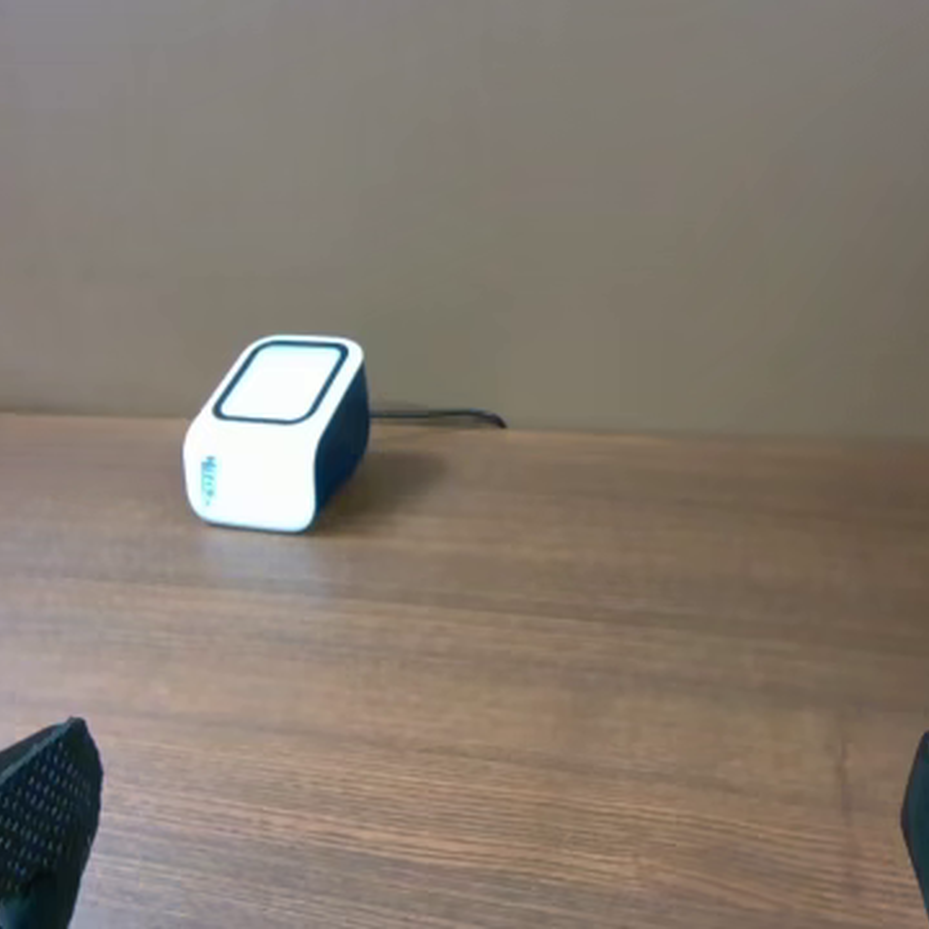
fingertip distance (the white barcode scanner) = 430 millimetres
